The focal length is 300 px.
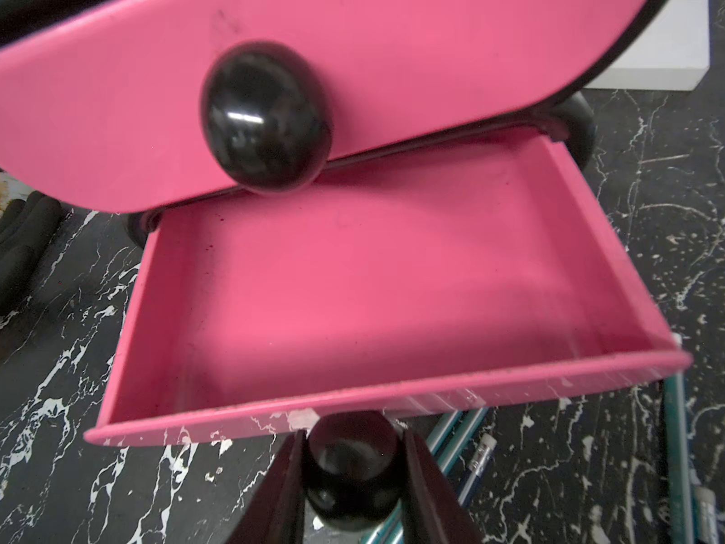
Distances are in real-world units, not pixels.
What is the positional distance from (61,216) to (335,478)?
0.439 metres

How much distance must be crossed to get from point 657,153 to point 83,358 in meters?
0.464

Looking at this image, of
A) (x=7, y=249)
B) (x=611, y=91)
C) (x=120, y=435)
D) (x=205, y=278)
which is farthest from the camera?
(x=7, y=249)

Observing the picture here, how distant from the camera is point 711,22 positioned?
0.830 feet

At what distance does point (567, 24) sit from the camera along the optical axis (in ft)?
0.247

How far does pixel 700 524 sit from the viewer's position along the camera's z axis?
13.1 cm

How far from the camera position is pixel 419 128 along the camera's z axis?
9.2cm

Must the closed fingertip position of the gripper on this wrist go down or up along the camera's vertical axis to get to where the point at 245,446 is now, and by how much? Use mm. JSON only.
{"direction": "down", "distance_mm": 52}

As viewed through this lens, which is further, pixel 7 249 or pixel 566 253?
pixel 7 249

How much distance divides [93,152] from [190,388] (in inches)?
3.48

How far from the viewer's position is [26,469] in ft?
0.718

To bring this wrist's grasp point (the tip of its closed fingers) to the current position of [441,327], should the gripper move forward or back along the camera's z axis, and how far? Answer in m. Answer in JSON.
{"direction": "forward", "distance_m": 0.024}

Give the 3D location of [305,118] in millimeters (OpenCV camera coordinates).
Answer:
(-14, -34, 72)

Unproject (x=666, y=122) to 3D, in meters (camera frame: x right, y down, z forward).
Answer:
(0.216, -0.099, 0.223)

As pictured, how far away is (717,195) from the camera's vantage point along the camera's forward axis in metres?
0.194

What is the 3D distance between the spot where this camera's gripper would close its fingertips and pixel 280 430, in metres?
0.029

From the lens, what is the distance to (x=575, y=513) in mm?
144

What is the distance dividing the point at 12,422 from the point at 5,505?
2.31 inches

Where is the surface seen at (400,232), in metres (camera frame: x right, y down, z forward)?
(0.016, -0.016, 0.134)

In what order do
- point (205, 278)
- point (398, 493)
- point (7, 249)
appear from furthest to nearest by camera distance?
1. point (7, 249)
2. point (205, 278)
3. point (398, 493)

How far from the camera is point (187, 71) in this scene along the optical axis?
0.254ft

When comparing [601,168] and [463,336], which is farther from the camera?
[601,168]

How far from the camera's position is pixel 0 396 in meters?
0.253

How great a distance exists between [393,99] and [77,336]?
0.331 metres

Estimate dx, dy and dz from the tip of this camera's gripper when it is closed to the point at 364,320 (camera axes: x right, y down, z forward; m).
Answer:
(0.002, -0.033, 0.030)

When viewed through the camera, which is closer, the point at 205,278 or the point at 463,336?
the point at 463,336
